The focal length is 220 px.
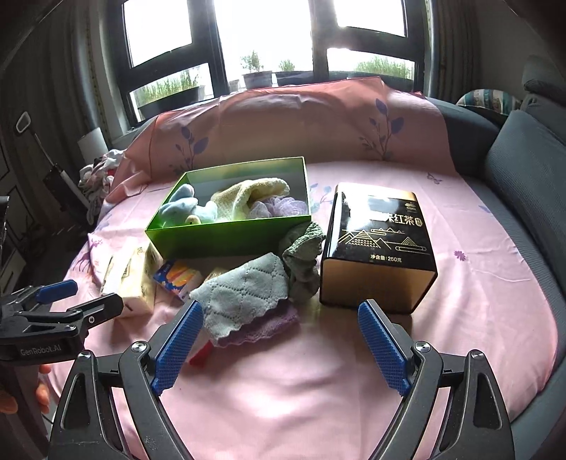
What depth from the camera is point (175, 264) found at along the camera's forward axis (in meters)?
0.312

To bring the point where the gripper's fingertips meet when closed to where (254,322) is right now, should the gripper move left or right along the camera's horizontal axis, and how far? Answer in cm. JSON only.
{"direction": "left", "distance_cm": 3.2}

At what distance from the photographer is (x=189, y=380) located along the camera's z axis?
202 millimetres

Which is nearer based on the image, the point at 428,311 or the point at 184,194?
the point at 428,311

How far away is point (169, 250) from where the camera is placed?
343 millimetres

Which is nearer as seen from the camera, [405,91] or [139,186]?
[139,186]

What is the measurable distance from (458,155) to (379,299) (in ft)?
2.174

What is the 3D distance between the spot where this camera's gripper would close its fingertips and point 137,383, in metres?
0.095

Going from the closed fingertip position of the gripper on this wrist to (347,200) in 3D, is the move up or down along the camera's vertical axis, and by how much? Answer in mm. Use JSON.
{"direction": "up", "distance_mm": 89}

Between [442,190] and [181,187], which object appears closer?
[181,187]

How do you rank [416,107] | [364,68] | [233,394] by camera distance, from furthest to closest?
1. [364,68]
2. [416,107]
3. [233,394]

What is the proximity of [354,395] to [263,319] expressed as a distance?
136 millimetres

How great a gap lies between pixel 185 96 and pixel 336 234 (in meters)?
1.363

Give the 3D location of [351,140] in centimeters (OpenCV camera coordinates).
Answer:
(19.8, -28.7, 54.7)

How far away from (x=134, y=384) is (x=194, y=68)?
1444mm

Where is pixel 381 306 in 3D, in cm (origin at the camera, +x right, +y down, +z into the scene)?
(12.1, 7.8, 23.7)

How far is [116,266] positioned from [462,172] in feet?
3.086

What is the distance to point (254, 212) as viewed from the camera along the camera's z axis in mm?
352

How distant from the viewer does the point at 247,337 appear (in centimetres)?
22.7

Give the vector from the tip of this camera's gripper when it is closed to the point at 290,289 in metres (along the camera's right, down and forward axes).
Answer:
(0.010, 0.023, 0.137)

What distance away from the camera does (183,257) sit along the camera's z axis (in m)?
0.353

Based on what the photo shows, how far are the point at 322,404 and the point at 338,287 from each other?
131 millimetres

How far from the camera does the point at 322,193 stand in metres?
0.443

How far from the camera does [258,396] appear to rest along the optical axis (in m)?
0.188

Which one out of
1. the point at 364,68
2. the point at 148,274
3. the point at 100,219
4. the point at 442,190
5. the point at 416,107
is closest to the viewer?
the point at 148,274

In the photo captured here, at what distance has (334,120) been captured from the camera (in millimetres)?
534

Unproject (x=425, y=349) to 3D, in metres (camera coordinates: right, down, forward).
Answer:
(0.058, 0.043, 0.066)
